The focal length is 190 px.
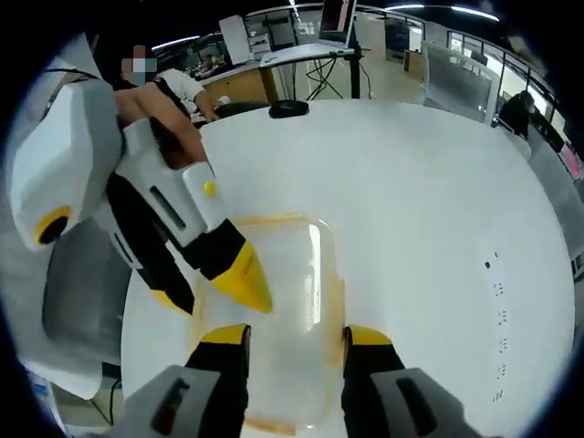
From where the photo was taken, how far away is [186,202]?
7.4 cm

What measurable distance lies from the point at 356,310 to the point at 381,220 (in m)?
0.121

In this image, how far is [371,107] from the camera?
0.401 metres

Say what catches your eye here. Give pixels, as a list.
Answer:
- container (275, 310)

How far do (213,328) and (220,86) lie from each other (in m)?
1.824

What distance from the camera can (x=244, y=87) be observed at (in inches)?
50.54

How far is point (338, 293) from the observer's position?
7.79 inches

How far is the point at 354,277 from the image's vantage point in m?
0.203

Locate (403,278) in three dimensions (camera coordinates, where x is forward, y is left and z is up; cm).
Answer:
(19.1, -12.6, -5.2)

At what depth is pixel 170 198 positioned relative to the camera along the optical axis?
7.3cm

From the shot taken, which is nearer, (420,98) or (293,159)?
(293,159)

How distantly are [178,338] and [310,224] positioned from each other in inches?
9.29

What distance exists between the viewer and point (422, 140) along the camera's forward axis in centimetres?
30.8

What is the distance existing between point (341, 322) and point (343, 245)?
0.091 metres

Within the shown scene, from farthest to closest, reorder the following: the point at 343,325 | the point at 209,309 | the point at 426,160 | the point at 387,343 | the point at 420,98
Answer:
1. the point at 420,98
2. the point at 426,160
3. the point at 209,309
4. the point at 343,325
5. the point at 387,343

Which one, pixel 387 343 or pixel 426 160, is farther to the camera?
pixel 426 160

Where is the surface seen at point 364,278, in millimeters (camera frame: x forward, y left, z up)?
(200, -79, -51)

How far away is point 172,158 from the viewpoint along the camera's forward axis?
84mm
